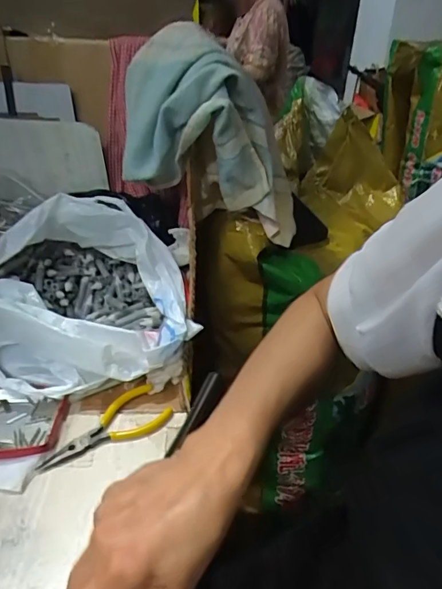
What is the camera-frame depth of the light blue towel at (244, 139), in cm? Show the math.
Edge pixels: (162, 28), (288, 246)
True span parallel to the image plane ≈ 27.2 cm
Apparent span = √((288 - 162)² + (246 - 28)²) = 252 px
Focal length ≈ 450 px
Depth = focal length · true span / apparent span = 450 · 27.2 / 252 = 48.6 cm
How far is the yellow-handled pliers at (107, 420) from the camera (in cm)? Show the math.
Edge pixels: (37, 473), (152, 388)
True span parallel to the image plane ≈ 13.7 cm
Apparent span = √((152 - 37)² + (473 - 388)²) = 143 px
Depth = focal length · true span / apparent span = 450 · 13.7 / 143 = 43.1 cm
